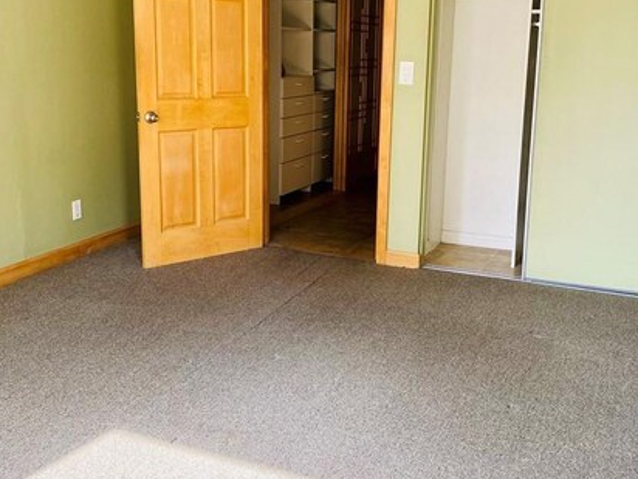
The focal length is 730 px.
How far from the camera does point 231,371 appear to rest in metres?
3.03

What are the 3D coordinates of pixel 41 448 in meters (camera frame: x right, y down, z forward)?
(-0.91, 0.69, 2.46)

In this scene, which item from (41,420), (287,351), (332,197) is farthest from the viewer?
(332,197)

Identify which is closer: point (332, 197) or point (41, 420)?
point (41, 420)

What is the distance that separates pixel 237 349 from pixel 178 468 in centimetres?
92

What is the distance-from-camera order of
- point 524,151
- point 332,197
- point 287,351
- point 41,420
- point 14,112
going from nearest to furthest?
1. point 41,420
2. point 287,351
3. point 14,112
4. point 524,151
5. point 332,197

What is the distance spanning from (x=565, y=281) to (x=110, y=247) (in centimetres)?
281

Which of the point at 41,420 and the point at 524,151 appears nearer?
the point at 41,420

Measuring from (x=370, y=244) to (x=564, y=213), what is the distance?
135cm

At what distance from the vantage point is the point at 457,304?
151 inches

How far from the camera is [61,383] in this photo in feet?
9.52

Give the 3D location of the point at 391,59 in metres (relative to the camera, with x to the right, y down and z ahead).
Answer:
(0.42, -1.05, 4.18)

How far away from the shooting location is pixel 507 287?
4.11 m

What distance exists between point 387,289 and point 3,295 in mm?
2026

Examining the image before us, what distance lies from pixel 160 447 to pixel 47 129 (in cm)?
233

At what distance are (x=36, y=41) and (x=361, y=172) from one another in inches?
146

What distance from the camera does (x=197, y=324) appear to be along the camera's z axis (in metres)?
3.51

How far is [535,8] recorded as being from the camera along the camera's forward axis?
425 centimetres

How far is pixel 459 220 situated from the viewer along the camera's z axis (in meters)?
4.87

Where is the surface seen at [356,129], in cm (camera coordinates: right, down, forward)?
(37, -106, 695)

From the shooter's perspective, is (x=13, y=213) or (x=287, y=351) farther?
(x=13, y=213)

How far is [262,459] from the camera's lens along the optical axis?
242cm

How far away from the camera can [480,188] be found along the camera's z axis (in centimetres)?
475
